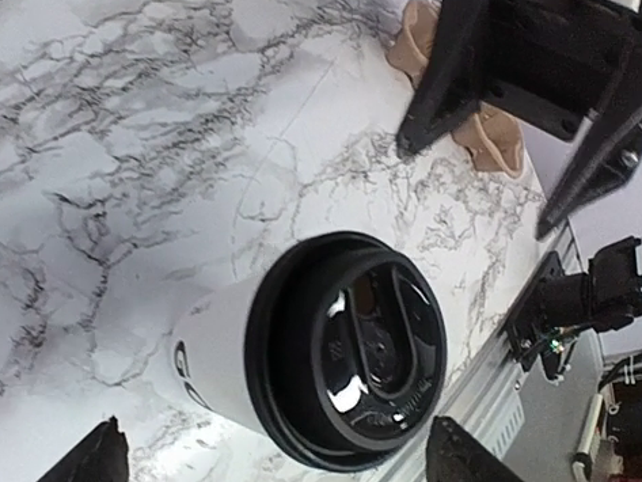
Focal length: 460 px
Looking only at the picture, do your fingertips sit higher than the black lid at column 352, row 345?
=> No.
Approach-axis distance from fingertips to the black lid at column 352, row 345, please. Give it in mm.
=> Something like 47 mm.
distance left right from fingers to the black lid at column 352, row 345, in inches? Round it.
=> Should be 1 in to the right.
